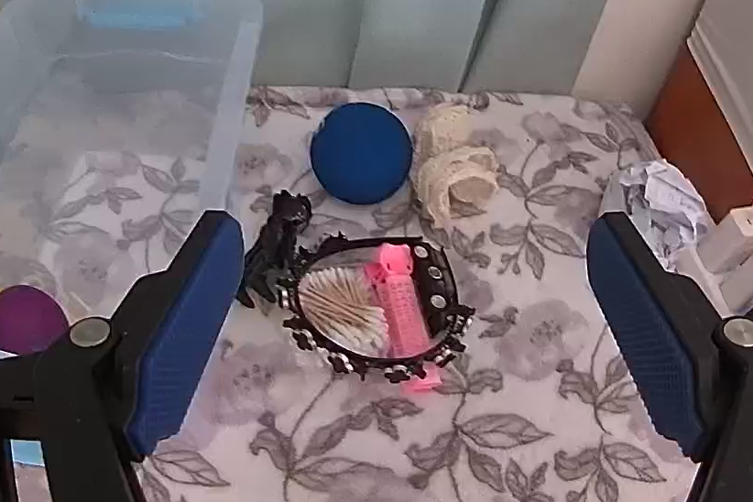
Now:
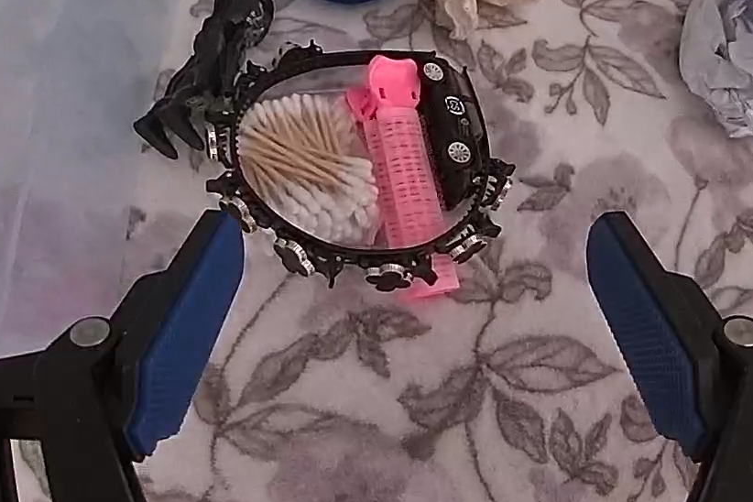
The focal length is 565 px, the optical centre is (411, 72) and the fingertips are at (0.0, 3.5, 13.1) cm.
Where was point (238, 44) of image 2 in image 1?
[292, 235]
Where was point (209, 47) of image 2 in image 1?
[273, 236]
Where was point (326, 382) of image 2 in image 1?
[358, 443]
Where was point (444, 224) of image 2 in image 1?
[430, 344]
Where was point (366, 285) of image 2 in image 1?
[383, 381]
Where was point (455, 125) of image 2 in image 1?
[435, 285]
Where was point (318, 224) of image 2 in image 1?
[351, 345]
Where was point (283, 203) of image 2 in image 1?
[329, 333]
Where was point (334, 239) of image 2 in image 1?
[362, 353]
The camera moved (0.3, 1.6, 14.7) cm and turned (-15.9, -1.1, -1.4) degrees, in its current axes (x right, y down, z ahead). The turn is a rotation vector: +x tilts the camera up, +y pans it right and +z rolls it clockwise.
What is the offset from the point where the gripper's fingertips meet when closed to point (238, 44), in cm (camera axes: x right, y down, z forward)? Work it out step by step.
In image 1: (292, 235)
Lens distortion: small
Without the rotation = (292, 235) rotated by (15.9, 1.1, 1.4) degrees = (306, 71)
Disparity in x = 306 − 238 = 68 px
Pixels from centre = 306 − 411 = -105 px
Depth = (focal length × move right − pixels from centre × move ahead) ÷ disparity = (565 × 0.3 − (-105) × 14.7) ÷ 68 = (169.5 − (-1543.5)) ÷ 68 = 1713 ÷ 68 = 25.2 cm
Right of the camera ≈ -7.9 cm
Down from the camera ≈ -1.3 cm
From the fingertips = (right, down, depth) − fingertips = (-7.9, -1.3, 25.2) − (0.0, 3.5, 13.1) = (-7.9, -4.8, 12.1) cm
Would the fingertips close on that exact spot? no
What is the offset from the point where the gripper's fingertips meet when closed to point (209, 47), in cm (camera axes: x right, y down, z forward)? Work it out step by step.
In image 1: (273, 236)
Lens distortion: small
Without the rotation = (273, 236) rotated by (15.9, 1.1, 1.4) degrees = (288, 71)
Disparity in x = 288 − 209 = 79 px
Pixels from centre = 288 − 411 = -123 px
Depth = (focal length × move right − pixels from centre × move ahead) ÷ disparity = (565 × 0.3 − (-123) × 14.7) ÷ 79 = (169.5 − (-1808.1)) ÷ 79 = 1977.6 ÷ 79 = 25.0 cm
Right of the camera ≈ -9.4 cm
Down from the camera ≈ -1.2 cm
From the fingertips = (right, down, depth) − fingertips = (-9.4, -1.2, 25.0) − (0.0, 3.5, 13.1) = (-9.4, -4.7, 11.9) cm
Would the fingertips close on that exact spot? no
